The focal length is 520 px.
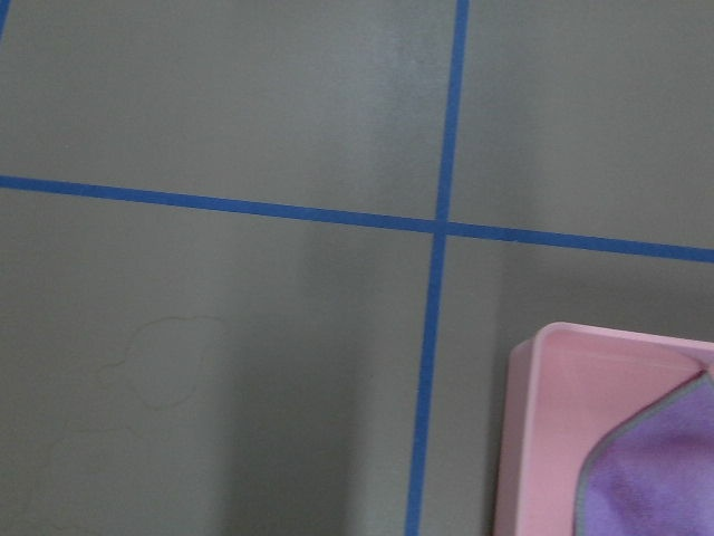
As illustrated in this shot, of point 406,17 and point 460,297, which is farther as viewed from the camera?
point 406,17

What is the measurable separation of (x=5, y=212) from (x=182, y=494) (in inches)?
10.79

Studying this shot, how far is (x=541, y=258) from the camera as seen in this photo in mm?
391

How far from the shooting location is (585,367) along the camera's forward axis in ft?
1.223

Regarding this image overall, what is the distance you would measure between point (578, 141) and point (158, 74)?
1.149 ft

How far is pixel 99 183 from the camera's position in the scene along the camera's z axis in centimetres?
42.7

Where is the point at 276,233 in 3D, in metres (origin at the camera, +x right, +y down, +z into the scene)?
(-0.065, -0.026, 0.409)

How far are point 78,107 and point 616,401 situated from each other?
0.488 meters

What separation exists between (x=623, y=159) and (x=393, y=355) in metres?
0.233

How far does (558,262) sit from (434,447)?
16.5cm

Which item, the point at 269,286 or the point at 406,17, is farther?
the point at 406,17

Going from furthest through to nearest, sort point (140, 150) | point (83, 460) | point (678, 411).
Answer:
point (140, 150) → point (83, 460) → point (678, 411)

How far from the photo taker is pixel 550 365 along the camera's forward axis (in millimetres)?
374

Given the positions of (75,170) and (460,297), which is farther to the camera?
(75,170)

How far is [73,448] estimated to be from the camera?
394 mm

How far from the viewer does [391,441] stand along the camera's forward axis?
1.237 ft

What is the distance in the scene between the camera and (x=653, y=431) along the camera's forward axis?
14.31 inches

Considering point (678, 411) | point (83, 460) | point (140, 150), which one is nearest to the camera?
point (678, 411)

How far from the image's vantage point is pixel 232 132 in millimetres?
426

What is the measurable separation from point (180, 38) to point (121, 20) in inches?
2.29

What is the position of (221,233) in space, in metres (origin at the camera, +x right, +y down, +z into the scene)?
(-0.110, -0.026, 0.413)

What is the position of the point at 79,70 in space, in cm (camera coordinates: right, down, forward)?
(-24.1, -16.9, 44.6)

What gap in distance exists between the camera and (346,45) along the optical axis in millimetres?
431
